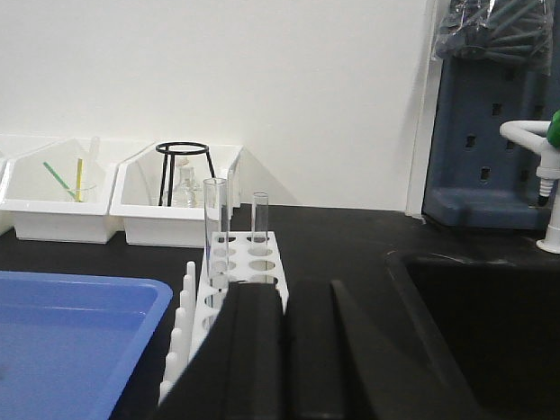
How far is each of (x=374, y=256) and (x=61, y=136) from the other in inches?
23.62

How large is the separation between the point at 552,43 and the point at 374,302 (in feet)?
1.585

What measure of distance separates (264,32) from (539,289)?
58.6cm

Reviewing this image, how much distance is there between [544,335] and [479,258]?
15.0 centimetres

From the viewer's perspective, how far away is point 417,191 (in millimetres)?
821

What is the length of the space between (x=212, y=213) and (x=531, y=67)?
60.1cm

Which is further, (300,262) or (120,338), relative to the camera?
(300,262)

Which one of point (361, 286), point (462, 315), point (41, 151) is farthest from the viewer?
point (41, 151)

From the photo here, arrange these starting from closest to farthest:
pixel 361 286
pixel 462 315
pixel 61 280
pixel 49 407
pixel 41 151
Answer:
1. pixel 49 407
2. pixel 61 280
3. pixel 361 286
4. pixel 462 315
5. pixel 41 151

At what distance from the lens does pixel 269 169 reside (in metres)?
0.831

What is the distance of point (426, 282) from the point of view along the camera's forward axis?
2.106ft

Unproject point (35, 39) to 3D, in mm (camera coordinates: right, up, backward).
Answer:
(-420, 295, -761)

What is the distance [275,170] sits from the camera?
0.832 meters

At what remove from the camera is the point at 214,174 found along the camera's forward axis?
0.774m

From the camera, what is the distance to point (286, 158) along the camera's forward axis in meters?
0.823

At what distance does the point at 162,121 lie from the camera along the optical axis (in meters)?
0.805

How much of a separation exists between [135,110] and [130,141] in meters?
0.059

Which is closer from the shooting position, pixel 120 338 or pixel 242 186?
pixel 120 338

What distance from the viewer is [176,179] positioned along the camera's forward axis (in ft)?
2.255

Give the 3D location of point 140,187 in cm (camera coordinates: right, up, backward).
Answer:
(-21.9, 3.5, -69.5)

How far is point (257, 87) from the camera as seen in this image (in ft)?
2.561

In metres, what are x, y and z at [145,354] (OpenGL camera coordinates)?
(-0.125, -0.135, -0.421)

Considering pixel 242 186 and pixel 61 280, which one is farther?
pixel 242 186
